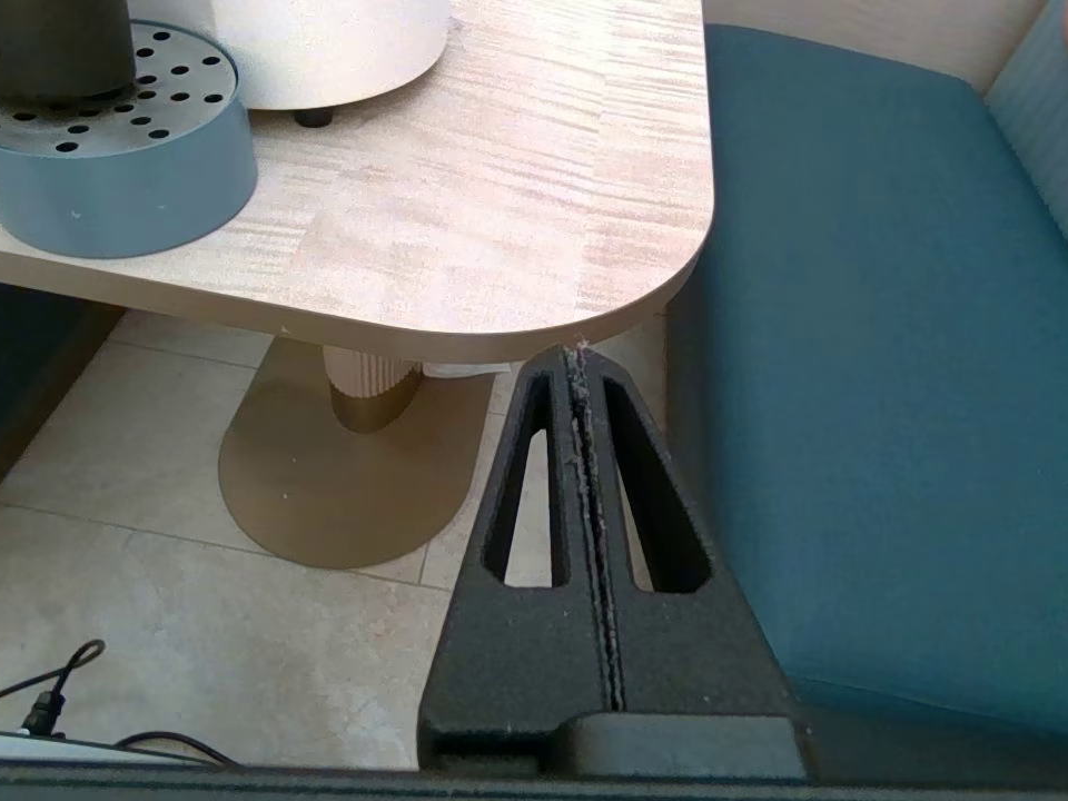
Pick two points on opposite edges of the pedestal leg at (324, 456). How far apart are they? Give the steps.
Physical span ≈ 40.1 cm
Edges: (223, 439), (470, 482)
Span in the image = √((470 − 223)² + (482 − 439)²) = 251 px
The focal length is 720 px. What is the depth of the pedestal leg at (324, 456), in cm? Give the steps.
Distance from the camera = focal length × physical span ÷ span in the image = 720 × 40.1 ÷ 251 = 115.0 cm
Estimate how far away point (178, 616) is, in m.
0.950
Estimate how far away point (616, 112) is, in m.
0.420
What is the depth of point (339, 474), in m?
1.125
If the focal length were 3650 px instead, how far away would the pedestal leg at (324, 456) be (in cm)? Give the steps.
Distance from the camera = focal length × physical span ÷ span in the image = 3650 × 40.1 ÷ 251 = 583.1 cm
